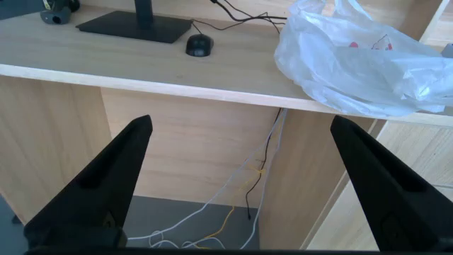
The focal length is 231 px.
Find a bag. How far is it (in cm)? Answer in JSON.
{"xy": [355, 60], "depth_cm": 27.0}
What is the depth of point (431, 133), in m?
0.328
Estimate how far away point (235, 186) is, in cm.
115.1
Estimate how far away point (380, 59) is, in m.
0.243
